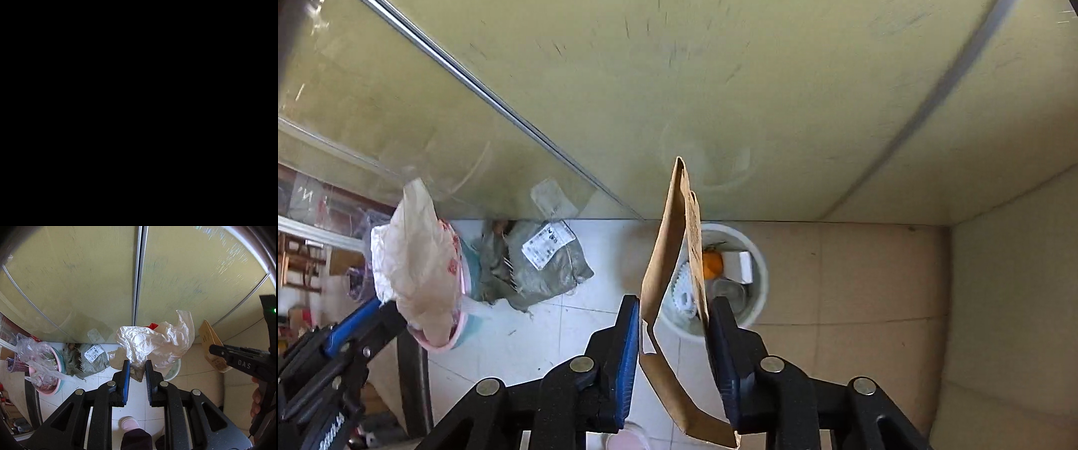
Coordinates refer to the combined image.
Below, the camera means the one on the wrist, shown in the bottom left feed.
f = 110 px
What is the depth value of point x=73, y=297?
About 24.9 centimetres.
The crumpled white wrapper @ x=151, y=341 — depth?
It's about 12.6 centimetres away.
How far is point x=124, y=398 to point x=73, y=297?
I get 30.0 centimetres.
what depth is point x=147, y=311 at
Somewhere near 34.0 centimetres.
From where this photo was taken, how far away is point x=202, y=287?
I'd say 21.8 centimetres.
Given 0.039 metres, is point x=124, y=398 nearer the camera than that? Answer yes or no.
No.
